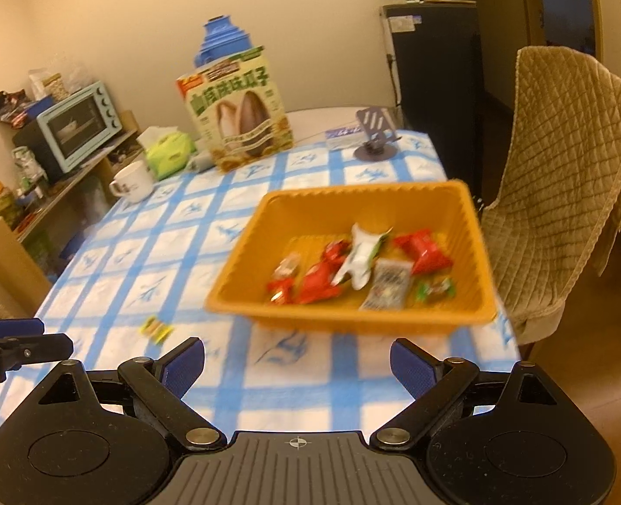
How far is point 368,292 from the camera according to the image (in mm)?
365

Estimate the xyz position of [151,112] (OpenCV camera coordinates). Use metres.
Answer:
(-0.762, -0.691, 1.345)

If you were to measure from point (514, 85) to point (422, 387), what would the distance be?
3.053m

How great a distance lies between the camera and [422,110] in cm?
94.8

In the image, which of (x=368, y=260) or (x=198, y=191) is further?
(x=198, y=191)

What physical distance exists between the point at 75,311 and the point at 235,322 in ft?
1.121

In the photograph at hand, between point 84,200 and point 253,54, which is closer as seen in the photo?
point 253,54

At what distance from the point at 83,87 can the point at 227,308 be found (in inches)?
60.80

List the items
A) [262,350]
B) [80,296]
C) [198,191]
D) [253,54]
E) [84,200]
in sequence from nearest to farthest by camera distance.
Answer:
[262,350] → [80,296] → [253,54] → [198,191] → [84,200]

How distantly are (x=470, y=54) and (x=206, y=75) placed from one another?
0.790m

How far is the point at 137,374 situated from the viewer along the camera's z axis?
0.075m

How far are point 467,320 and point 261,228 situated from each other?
0.273 metres

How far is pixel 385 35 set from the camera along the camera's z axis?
104.6 cm

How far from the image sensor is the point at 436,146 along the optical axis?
102.6cm

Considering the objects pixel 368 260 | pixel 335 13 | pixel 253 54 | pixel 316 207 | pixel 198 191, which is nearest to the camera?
pixel 368 260

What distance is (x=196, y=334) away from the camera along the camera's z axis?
1.223 feet

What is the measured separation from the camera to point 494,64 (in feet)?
7.670

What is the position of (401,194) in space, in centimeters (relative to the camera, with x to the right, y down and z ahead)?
(11.7, -7.5, 40.2)

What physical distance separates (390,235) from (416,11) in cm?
79.2

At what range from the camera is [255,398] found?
0.295 m

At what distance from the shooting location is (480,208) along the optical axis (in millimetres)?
793

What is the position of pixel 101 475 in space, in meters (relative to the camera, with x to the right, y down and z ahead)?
(-0.035, 0.038, 0.037)

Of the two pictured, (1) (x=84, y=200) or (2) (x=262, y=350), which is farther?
(1) (x=84, y=200)
